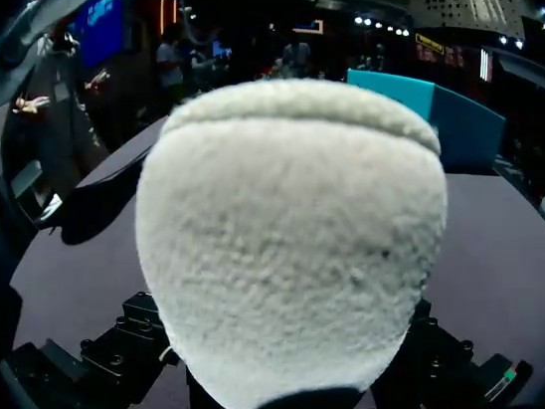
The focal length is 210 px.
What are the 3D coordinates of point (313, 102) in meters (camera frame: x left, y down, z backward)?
(-0.008, -0.020, -0.036)

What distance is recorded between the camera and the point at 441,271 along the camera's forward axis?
0.128 meters

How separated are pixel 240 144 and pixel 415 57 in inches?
227.78

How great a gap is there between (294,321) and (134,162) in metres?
0.411

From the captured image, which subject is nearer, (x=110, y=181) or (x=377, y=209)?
(x=377, y=209)

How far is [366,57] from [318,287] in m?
5.407

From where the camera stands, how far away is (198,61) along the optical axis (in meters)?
2.188

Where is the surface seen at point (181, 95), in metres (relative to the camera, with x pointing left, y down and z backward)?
(1.095, -1.311, -2.099)

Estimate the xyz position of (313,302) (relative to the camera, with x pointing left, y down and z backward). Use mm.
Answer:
(-8, 20, -40)

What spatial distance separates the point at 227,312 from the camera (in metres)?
0.042

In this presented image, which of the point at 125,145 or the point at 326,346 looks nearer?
the point at 326,346

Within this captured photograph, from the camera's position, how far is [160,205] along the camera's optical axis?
0.129 feet

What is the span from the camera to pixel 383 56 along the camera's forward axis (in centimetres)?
314.5

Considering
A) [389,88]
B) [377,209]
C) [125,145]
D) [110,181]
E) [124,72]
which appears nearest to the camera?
[377,209]

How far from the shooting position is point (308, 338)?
0.042 metres

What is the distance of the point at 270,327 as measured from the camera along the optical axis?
4.1cm

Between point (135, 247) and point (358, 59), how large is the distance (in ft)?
18.197

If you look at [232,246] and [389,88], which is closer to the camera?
[232,246]

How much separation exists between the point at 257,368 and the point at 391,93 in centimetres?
45.4

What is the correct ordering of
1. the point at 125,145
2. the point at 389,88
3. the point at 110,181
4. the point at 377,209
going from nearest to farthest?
the point at 377,209 → the point at 110,181 → the point at 389,88 → the point at 125,145

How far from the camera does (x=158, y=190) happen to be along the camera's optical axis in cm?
3.9

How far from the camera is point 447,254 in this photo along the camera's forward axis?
140 mm

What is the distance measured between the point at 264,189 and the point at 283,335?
0.034m
